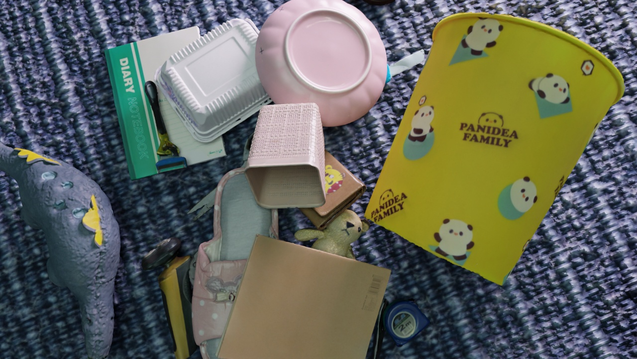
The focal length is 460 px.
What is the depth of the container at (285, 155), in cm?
58.6
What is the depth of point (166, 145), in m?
0.66
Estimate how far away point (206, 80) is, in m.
0.62
